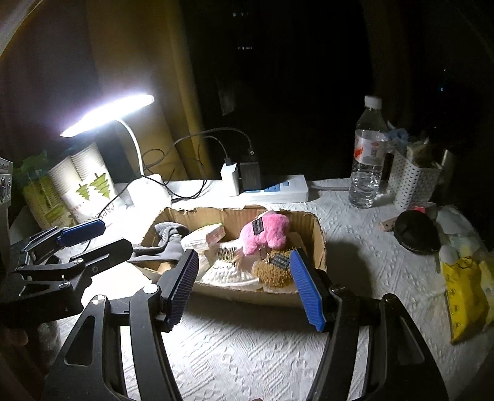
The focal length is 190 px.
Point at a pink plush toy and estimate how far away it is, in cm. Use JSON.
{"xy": [268, 230], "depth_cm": 25.0}
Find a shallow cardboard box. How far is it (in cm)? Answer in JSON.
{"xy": [304, 223], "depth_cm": 28.1}
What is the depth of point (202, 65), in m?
0.452
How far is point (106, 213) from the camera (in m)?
0.372
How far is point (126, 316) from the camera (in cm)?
5.9
